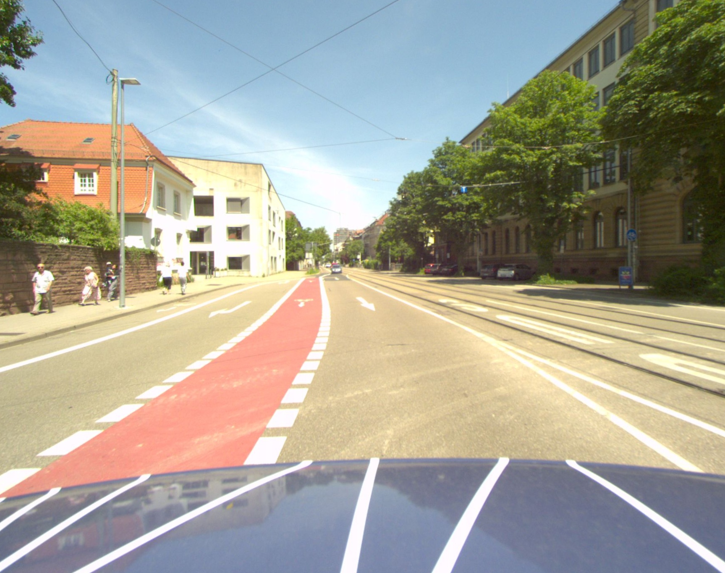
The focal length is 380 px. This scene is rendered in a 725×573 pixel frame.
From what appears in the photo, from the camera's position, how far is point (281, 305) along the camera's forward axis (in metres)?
16.2

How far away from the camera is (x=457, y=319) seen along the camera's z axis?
36.8 ft

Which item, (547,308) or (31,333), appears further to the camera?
(547,308)

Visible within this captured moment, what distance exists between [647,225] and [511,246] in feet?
60.6

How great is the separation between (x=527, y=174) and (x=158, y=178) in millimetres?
25126

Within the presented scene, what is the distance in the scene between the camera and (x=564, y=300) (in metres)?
16.2

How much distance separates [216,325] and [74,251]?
8568 mm

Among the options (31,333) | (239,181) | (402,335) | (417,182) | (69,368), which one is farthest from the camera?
(417,182)

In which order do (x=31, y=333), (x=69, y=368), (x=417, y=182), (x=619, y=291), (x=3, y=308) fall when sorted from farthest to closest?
(x=417, y=182), (x=619, y=291), (x=3, y=308), (x=31, y=333), (x=69, y=368)

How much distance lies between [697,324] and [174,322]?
49.0 ft

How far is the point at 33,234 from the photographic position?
47.6 feet

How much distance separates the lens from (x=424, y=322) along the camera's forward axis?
1086cm

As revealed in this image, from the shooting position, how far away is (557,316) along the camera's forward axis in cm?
1144

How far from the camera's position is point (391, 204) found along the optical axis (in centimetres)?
6001

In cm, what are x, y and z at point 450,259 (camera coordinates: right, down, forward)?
(1560, -472, 6570)

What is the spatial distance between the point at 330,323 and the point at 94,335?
6.25 m

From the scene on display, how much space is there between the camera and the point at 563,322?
10330 millimetres

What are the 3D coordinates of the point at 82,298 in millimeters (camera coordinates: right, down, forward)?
(-10518, 412, 14884)

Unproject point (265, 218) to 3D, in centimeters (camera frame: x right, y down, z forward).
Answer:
(-1185, -851, 4757)

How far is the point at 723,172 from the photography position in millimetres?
13726

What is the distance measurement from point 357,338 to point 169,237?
23367mm

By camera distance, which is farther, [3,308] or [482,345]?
[3,308]

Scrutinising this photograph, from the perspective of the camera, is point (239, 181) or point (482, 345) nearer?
point (482, 345)
